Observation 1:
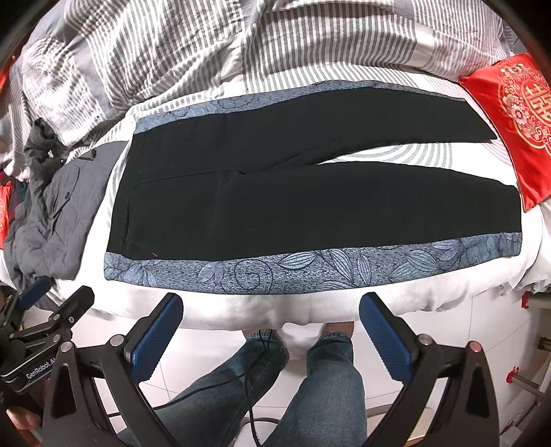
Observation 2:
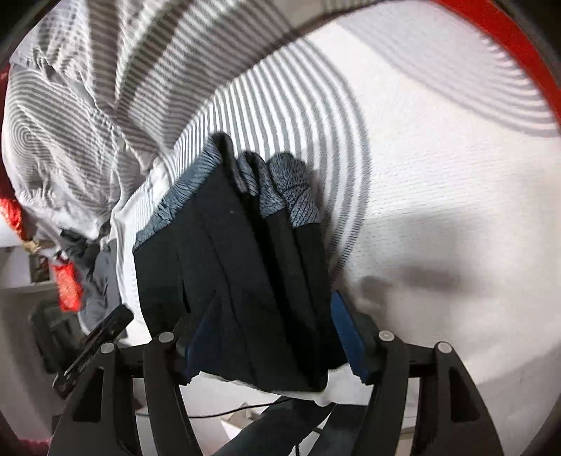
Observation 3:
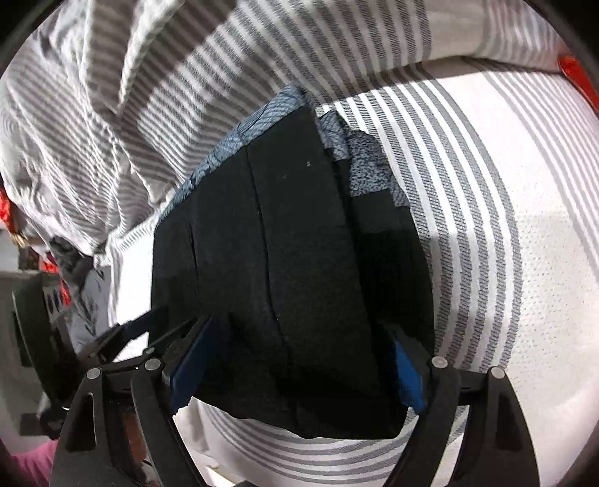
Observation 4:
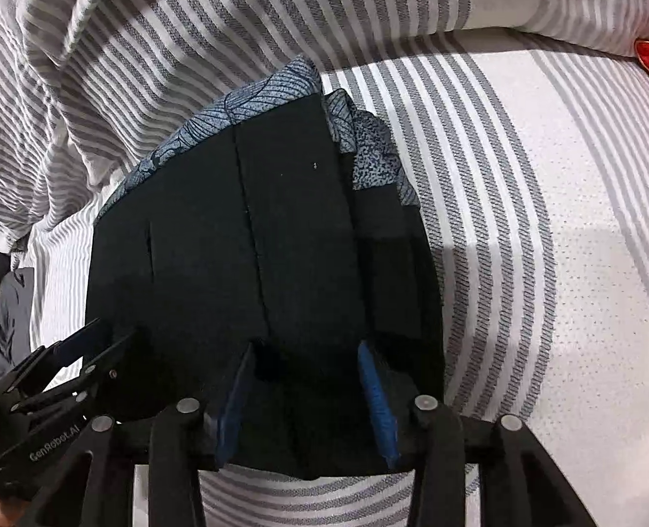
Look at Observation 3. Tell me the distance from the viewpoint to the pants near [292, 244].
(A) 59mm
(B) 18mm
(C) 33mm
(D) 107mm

(D)

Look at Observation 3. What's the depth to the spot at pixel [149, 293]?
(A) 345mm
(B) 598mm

(A)

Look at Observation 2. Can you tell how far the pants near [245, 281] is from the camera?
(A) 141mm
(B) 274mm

(A)

